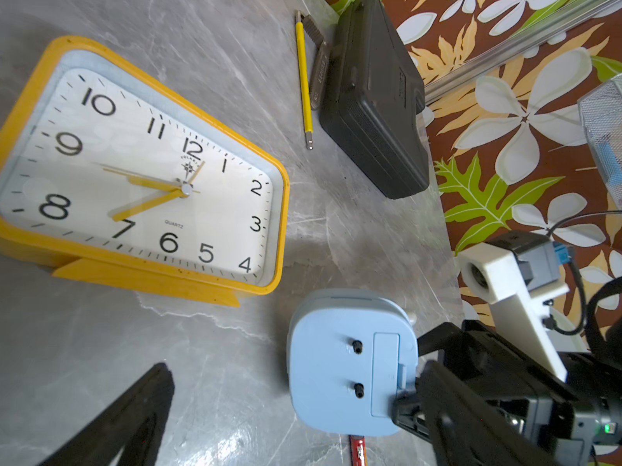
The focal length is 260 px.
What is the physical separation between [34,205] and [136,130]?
59 millimetres

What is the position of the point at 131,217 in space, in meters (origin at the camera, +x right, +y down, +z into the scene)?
(-0.092, -0.007, 0.128)

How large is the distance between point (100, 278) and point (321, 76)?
0.33 m

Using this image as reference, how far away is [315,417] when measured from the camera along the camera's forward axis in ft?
0.61

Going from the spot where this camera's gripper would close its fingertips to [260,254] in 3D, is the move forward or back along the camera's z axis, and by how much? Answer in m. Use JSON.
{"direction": "forward", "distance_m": 0.091}

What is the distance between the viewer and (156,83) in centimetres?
13.9

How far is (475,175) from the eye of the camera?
0.67 metres

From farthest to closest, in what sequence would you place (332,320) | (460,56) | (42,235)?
(460,56), (332,320), (42,235)

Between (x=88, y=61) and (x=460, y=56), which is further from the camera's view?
(x=460, y=56)

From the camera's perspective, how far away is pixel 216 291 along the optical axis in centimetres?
14.3

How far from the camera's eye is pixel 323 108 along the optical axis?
0.32 m

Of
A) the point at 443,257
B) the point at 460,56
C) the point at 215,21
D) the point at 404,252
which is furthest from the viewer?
the point at 460,56

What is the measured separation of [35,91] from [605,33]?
868 mm

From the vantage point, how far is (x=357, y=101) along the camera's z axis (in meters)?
0.29

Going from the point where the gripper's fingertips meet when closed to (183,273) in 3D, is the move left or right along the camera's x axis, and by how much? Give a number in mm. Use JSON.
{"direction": "left", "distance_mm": 60}

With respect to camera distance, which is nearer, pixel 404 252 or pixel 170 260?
pixel 170 260

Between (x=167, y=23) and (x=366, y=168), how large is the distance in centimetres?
27.0

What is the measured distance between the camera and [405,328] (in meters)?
0.18

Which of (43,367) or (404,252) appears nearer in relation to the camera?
(43,367)

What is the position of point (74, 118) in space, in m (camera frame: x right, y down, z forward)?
(-0.114, -0.051, 0.118)

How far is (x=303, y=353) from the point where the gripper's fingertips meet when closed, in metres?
0.09

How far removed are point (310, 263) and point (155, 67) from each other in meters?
0.20

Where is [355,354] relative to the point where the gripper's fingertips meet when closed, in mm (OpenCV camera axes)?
(36, 28, 87)

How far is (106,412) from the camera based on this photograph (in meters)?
0.07

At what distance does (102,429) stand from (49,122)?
4.90 inches

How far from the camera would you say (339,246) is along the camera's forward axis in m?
0.31

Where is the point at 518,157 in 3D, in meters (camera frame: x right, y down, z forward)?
(0.463, -0.159, 0.617)
